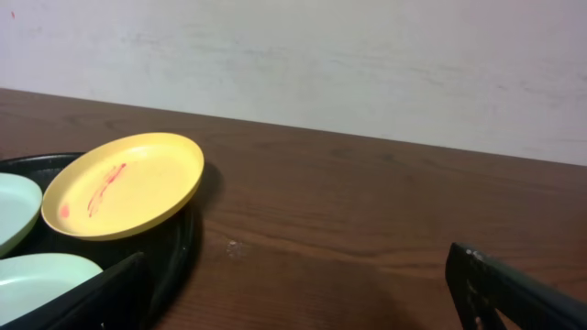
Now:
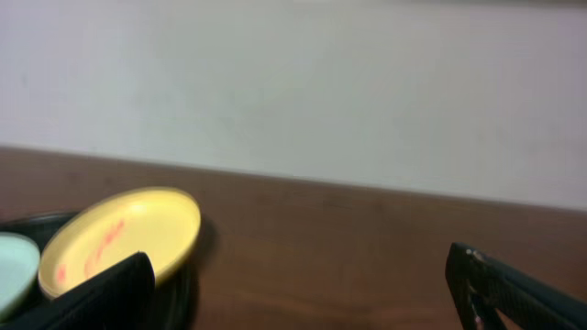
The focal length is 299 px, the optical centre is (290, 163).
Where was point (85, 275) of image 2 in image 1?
[89, 212]
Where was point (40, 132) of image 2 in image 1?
[36, 75]
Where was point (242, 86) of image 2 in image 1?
[247, 26]
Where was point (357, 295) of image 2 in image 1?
[362, 241]
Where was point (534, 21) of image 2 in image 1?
out of view
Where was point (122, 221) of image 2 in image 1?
[124, 163]
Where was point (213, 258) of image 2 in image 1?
[217, 201]
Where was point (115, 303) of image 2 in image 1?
on the gripper
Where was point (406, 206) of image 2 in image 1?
[415, 159]
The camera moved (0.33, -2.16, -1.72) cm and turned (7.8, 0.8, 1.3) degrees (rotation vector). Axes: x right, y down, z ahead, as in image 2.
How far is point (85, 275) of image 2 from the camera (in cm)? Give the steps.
Match in image 1: (89, 212)
Lens distortion: small
With the camera's turn undone = (89, 212) rotated by (-7.8, -0.8, -1.3) degrees = (78, 261)
Shift in y = 261 − 275 = -14 px
Pixels from centre = 261 − 163 = 98 px
Depth = (focal length × move down − pixels from centre × move ahead) / shift = (299 × (-2.16) − 98 × (-1.72)) / (-14) = (-645.84 − (-168.56)) / (-14) = -477.28 / (-14) = 34.1 cm
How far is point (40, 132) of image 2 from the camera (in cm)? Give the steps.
Match in image 1: (36, 75)
Lens distortion: small
With the camera's turn undone = (36, 75) rotated by (-7.8, -0.8, -1.3) degrees = (35, 123)
Shift in y = 123 − 132 = -9 px, too small to triangulate
Estimated depth ≈ 68.7 cm
